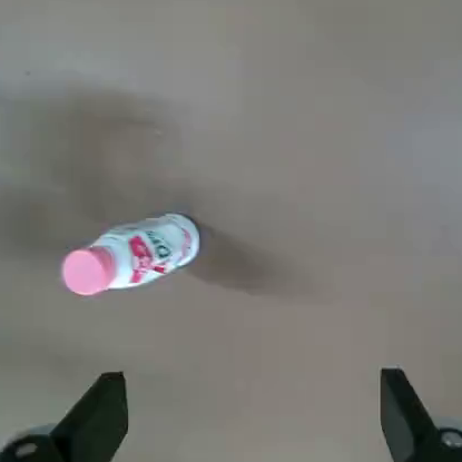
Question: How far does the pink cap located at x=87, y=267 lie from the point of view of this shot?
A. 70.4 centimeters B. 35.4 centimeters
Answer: B

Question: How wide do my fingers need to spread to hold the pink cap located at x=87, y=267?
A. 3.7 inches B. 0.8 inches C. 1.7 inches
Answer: C

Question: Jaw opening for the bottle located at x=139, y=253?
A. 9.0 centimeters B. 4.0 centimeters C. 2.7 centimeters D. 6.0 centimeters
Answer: D

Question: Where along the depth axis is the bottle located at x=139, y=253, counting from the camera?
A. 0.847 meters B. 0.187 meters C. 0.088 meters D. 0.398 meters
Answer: D

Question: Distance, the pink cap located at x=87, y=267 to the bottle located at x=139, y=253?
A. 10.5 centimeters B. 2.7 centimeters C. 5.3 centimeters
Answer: C

